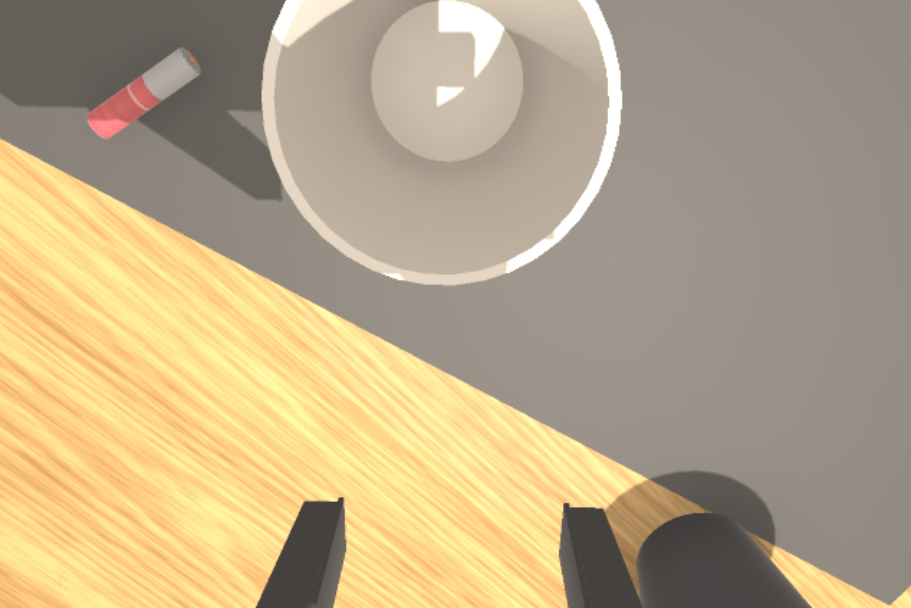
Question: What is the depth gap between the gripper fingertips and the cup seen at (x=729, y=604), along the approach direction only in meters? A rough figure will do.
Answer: 0.09 m

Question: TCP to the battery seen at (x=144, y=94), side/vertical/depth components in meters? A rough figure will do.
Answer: Left by 0.11 m, up by 0.08 m, forward by 0.14 m

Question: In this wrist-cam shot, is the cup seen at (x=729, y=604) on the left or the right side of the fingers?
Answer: Right

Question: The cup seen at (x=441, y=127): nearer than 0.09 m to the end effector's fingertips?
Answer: No

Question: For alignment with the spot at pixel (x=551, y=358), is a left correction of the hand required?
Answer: No

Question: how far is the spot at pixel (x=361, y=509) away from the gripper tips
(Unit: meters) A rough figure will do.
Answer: 0.20 m

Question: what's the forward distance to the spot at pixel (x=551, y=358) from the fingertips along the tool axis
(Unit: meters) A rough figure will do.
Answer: 0.16 m

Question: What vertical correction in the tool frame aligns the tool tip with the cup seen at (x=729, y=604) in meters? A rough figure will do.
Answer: Down by 0.10 m

